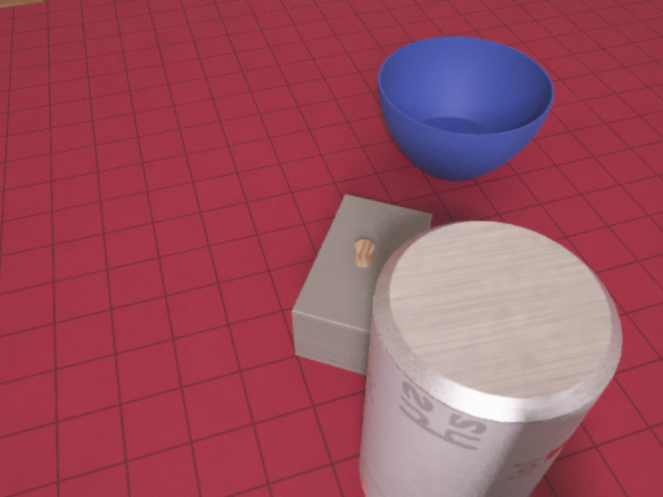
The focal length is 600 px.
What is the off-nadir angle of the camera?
41°
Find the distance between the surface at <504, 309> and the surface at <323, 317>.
11 centimeters
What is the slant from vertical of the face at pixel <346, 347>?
0°
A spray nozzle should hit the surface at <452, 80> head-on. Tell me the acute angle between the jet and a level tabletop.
24°
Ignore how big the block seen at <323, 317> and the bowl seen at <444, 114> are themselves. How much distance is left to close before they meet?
4 centimeters
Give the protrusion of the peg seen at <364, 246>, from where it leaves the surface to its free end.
1 centimeter
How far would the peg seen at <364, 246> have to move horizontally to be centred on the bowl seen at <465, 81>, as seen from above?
14 centimeters
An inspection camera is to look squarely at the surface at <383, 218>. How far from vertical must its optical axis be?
0°
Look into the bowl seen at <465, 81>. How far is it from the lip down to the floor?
5 centimeters
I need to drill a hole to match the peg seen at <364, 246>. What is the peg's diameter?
1 centimeter
